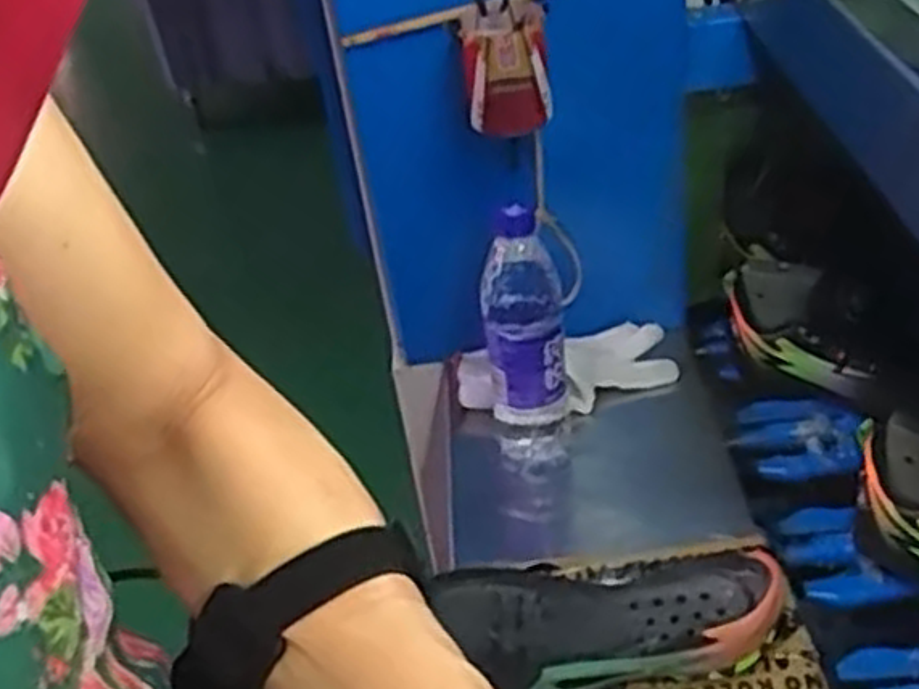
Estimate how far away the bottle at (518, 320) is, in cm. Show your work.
Edges: (509, 205), (538, 433)
True size ≈ 18.8 cm
Size in the image = √((538 - 509)² + (433 - 205)²) = 230 px
Focal length ≈ 1050 px
Depth = focal length · true size / size in the image = 1050 · 18.8 / 230 = 85.8 cm
